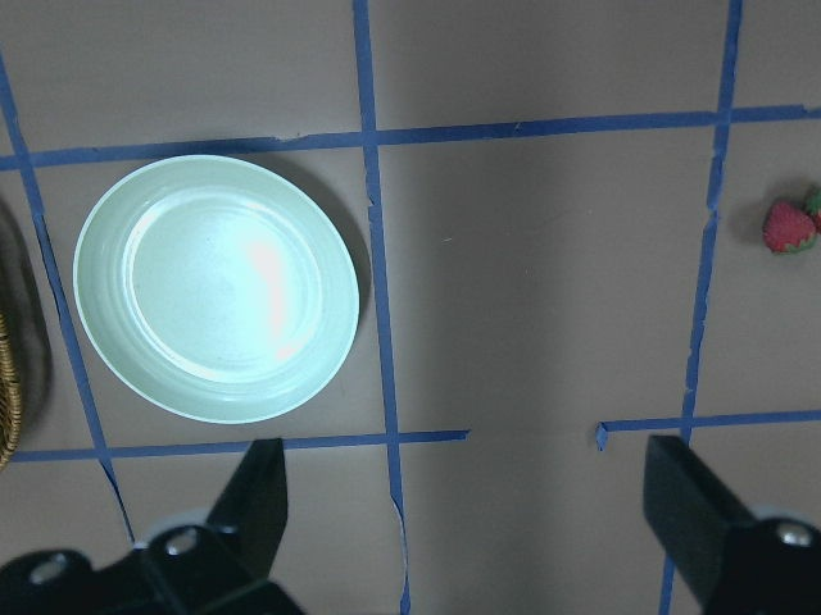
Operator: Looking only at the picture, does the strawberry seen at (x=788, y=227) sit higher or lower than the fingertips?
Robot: Higher
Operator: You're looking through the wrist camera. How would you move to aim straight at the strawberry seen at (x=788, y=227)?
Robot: Right: 23.1 cm, up: 4.0 cm
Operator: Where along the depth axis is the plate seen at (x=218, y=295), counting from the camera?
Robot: 43.6 cm
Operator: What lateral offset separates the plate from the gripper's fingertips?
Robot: Left: 16.4 cm
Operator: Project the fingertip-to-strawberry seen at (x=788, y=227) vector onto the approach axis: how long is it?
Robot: 26.4 cm
